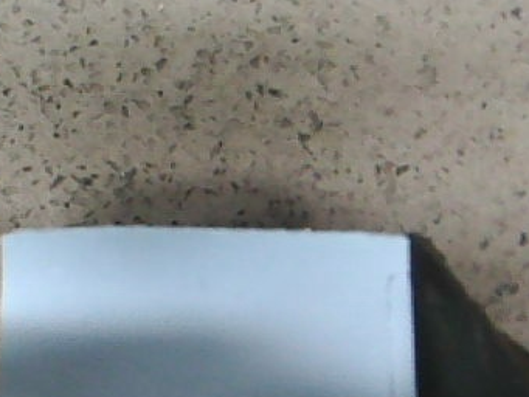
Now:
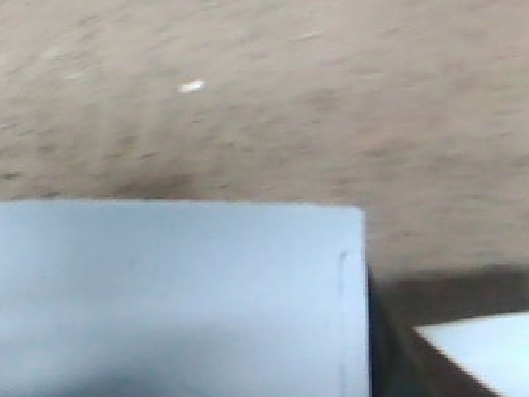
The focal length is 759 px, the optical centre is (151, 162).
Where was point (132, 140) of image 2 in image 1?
[434, 69]
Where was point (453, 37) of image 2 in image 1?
out of view
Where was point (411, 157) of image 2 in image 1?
out of view
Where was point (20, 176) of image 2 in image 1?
[285, 92]
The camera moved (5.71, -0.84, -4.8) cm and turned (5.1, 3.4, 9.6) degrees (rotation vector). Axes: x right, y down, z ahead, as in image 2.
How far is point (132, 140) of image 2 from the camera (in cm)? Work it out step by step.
Match in image 1: (434, 69)
Lens distortion: small
Corrected for the turn = (434, 69) rotated by (-5.1, -3.4, -9.6) degrees = (368, 97)
Parallax in x = 368 − 132 = 236 px
Pixels from centre = 368 − 151 = 217 px
Depth = (focal length × move right − pixels from centre × move ahead) ÷ parallax = (759 × 5.71 − 217 × (-4.8)) ÷ 236 = (4333.89 − (-1041.6)) ÷ 236 = 5375.49 ÷ 236 = 22.8 cm
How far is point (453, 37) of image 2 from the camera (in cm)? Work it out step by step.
Match in image 1: out of view, so can't triangulate
Depth by eye ≈ 24.3 cm
